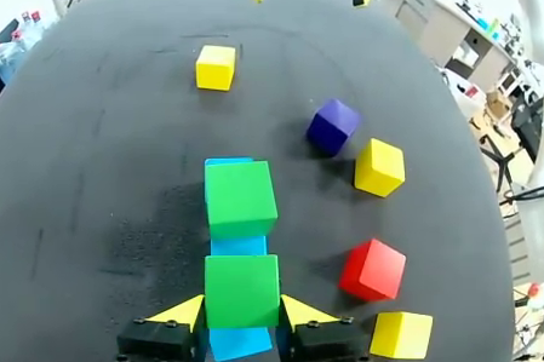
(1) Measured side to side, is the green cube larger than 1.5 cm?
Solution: Yes
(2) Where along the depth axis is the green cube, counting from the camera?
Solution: About 9.9 cm.
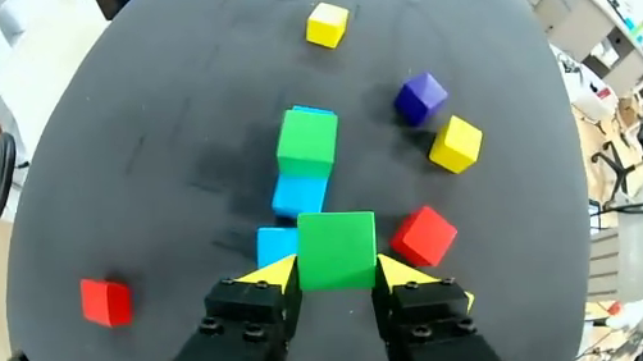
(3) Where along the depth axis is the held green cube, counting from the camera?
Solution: About 9.9 cm.
